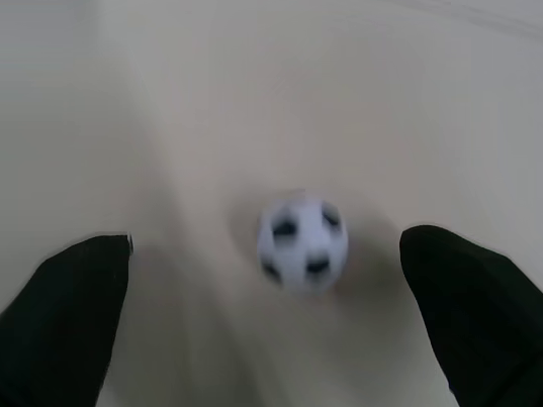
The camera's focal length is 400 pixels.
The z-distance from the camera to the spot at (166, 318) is 94 millimeters.
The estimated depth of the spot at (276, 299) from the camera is 98 millimeters.
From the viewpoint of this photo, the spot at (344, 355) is 92 millimeters away.
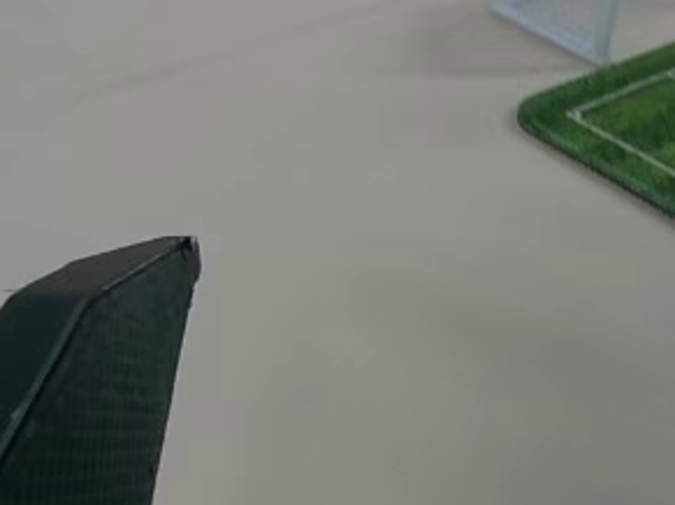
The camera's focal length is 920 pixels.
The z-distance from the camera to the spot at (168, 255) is 97 millimeters.
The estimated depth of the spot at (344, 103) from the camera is 291 millimeters.
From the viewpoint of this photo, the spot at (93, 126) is 287 millimeters away.
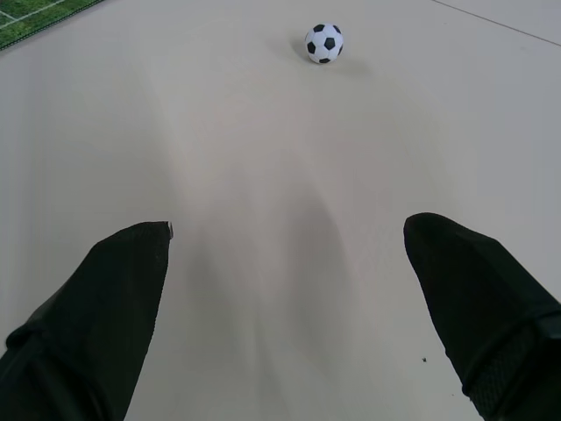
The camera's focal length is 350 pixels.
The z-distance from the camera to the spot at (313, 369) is 116 millimeters.
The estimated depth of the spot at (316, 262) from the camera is 139 millimeters.
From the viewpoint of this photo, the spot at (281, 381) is 112 millimeters away.
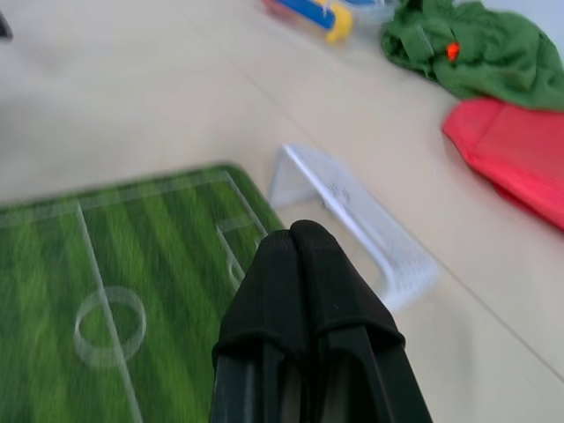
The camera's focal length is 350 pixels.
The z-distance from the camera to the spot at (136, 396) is 160 millimeters.
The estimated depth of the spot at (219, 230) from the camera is 239 millimeters.
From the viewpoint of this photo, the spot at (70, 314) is 181 millimeters away.
